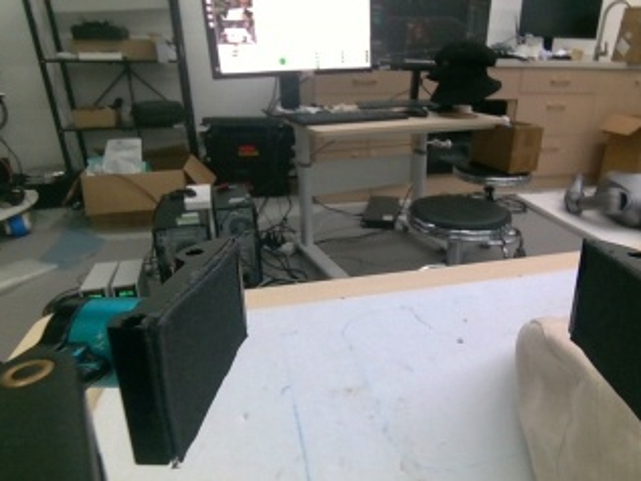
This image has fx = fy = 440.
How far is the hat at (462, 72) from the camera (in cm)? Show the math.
Physical size ≈ 22.2 cm
Opposite edges: (458, 41), (467, 103)
Size in pixels = √((467 - 458)² + (103 - 41)²) = 63 px
Distance from the camera = focal length · physical size / size in pixels = 440 · 22.2 / 63 = 155.0 cm
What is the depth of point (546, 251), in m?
2.115
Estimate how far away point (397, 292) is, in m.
0.447
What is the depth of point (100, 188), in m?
2.185
